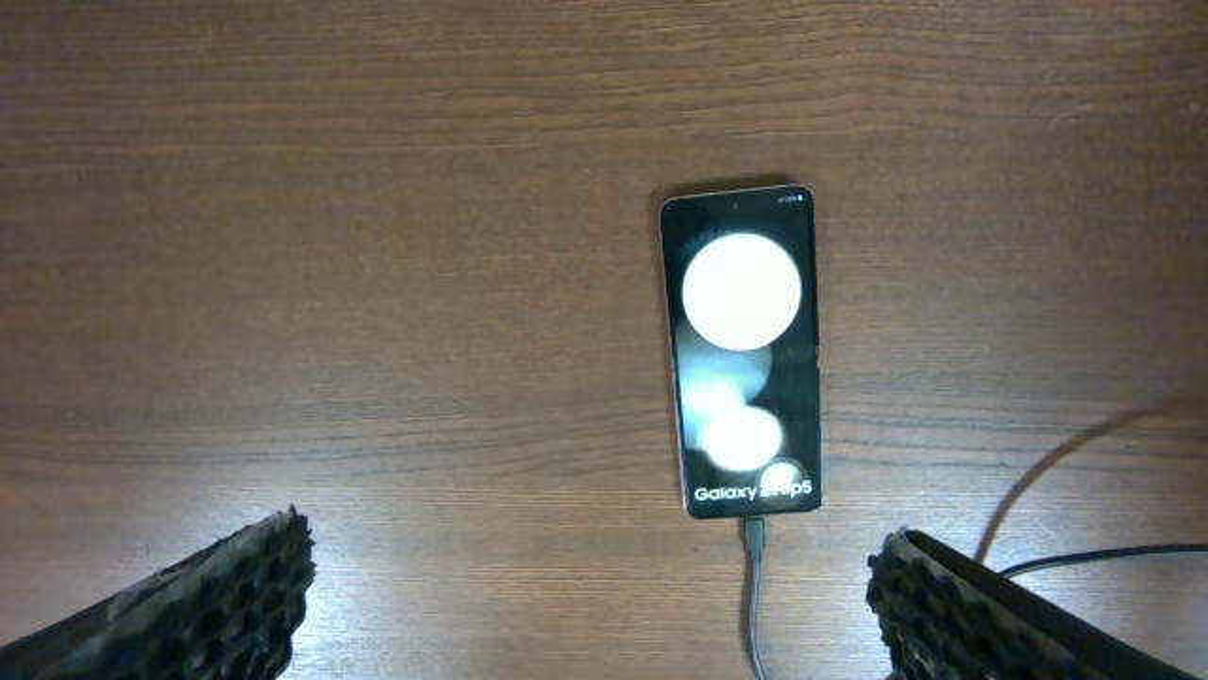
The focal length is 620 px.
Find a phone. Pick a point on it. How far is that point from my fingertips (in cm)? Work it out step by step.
Where the fingertips would meet: pixel (600, 558), depth ≈ 9.5 cm
Phone: pixel (740, 282), depth ≈ 29.4 cm
Ahead = object depth - fingertip depth = 29.4 - 9.5 = 19.9 cm
Right of the fingertips ≈ 6.5 cm
Down from the fingertips ≈ -6.2 cm
Straight-line distance = √(ahead² + right² + down²) = √(19.9² + 6.5² + (-6.2)²) = 21.8 cm
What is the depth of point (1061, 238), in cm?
28.6
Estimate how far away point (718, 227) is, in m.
0.289
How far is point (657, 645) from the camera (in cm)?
34.7
